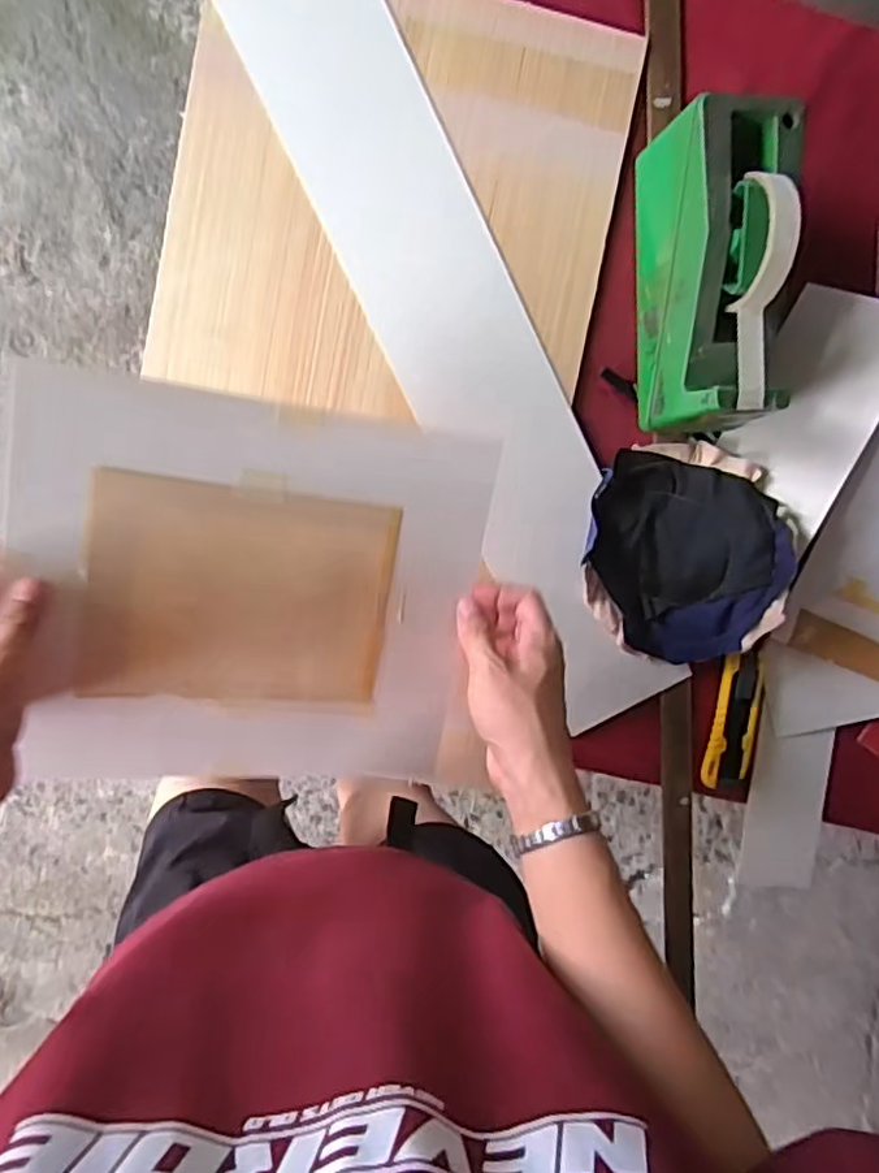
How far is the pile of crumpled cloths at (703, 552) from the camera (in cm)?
55.9
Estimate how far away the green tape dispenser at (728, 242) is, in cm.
51.5
